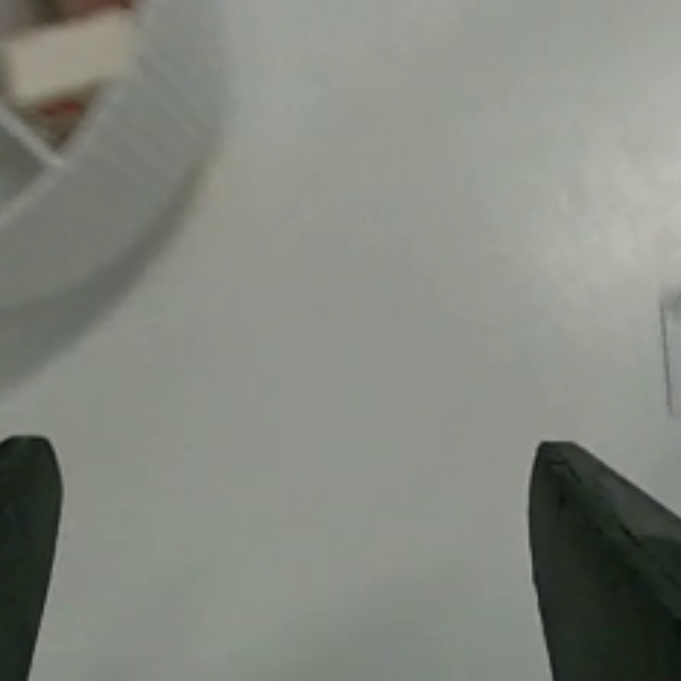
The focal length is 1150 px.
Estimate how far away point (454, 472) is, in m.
0.308
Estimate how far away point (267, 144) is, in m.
0.325
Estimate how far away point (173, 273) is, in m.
0.325
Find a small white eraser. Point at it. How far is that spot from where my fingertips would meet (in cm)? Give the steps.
Where the fingertips would meet: at (288, 465), depth ≈ 14.9 cm
Small white eraser: at (54, 62), depth ≈ 24.9 cm
Ahead = object depth − fingertip depth = 24.9 − 14.9 = 10.0 cm
Right of the fingertips ≈ -5.5 cm
Down from the fingertips ≈ -7.7 cm
Straight-line distance = √(ahead² + right² + down²) = √(10.0² + (-5.5)² + (-7.7)²) = 13.8 cm
